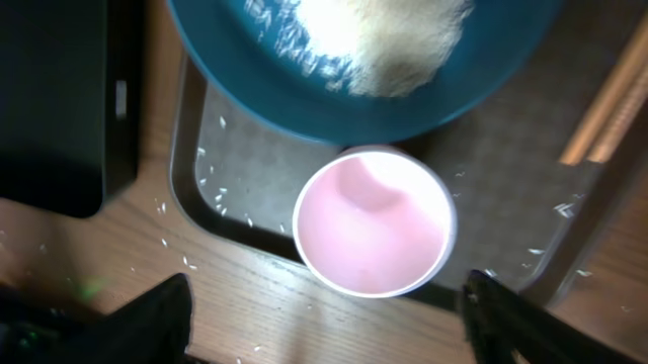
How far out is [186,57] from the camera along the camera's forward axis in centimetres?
23.0

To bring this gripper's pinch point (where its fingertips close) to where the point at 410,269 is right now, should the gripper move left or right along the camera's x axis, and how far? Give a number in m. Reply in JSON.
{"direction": "right", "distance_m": 0.047}

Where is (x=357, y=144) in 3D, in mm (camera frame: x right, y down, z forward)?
(21, -20, 184)

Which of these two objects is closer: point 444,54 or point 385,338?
point 444,54

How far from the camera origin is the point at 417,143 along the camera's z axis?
22.6cm

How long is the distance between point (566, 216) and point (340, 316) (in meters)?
0.186

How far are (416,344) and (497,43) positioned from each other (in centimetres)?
23.4

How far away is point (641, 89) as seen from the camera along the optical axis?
0.639 feet

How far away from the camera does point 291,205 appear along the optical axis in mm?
255

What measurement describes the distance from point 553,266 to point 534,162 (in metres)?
0.081

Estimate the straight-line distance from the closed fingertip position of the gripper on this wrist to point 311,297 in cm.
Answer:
19.5

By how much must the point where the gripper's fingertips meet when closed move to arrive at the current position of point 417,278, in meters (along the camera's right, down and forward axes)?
(0.048, 0.014, 0.067)

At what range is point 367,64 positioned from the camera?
20.9 centimetres

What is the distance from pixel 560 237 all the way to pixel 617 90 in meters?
0.101

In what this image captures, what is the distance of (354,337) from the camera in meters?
0.283

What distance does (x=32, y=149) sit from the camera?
27.4 centimetres

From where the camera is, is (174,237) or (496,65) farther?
(174,237)

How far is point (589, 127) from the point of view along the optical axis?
0.205 m

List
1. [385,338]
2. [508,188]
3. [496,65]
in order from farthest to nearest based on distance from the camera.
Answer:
[385,338]
[508,188]
[496,65]

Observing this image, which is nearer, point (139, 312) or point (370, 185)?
point (139, 312)

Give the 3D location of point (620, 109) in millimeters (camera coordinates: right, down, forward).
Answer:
(183, -43, 199)

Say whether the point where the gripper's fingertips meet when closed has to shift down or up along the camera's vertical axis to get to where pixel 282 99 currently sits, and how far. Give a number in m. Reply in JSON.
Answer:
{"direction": "up", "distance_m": 0.085}

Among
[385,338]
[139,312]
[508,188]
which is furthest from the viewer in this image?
[385,338]

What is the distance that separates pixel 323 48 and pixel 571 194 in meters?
0.193

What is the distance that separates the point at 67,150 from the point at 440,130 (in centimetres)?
29.5

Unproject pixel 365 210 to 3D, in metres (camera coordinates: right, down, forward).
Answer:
(0.032, 0.022, 0.239)

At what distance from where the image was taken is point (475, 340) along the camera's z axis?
0.081 m
